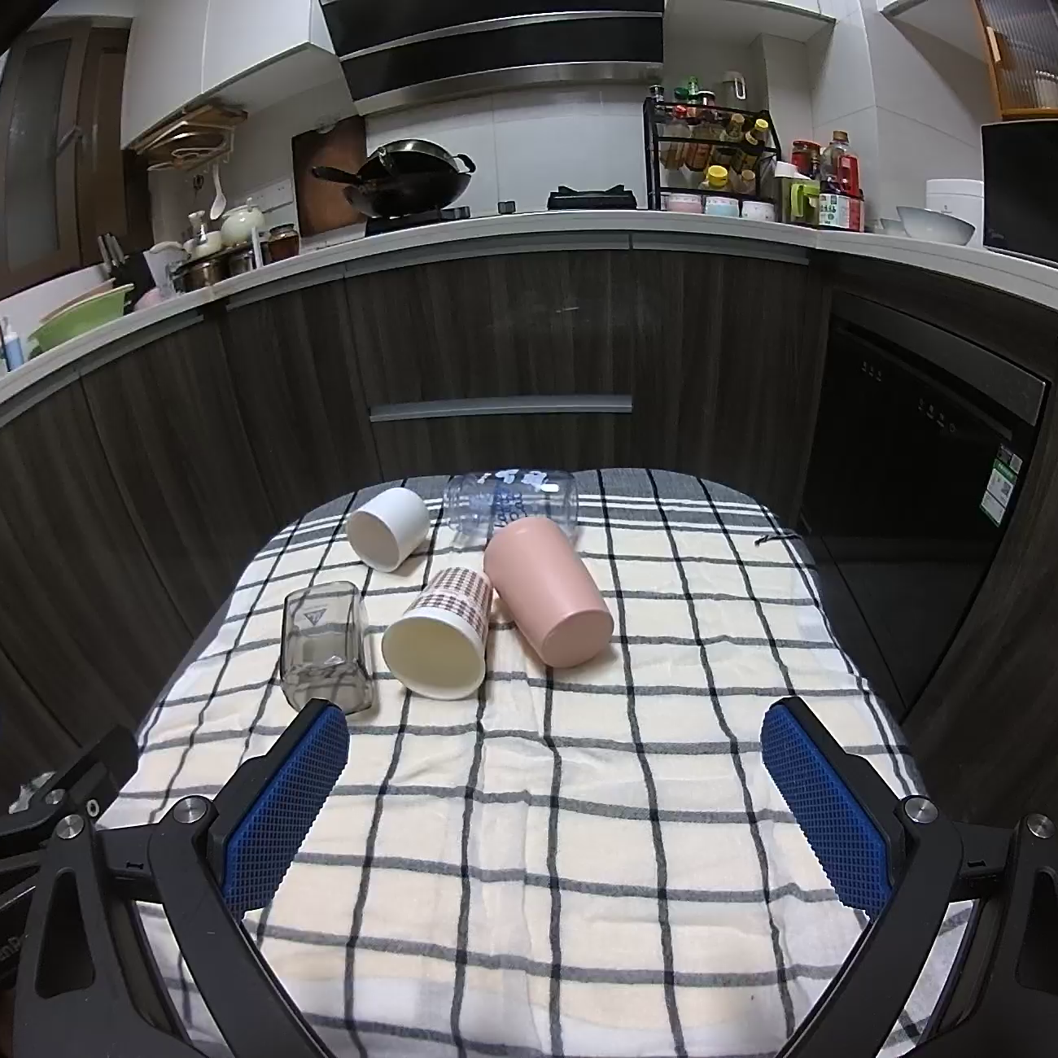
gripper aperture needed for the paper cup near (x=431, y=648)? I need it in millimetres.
67 millimetres
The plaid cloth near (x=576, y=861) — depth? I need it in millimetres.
243 millimetres
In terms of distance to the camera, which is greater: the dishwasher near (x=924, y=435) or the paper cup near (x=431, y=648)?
the dishwasher
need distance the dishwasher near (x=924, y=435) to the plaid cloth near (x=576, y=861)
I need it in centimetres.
68.4 centimetres
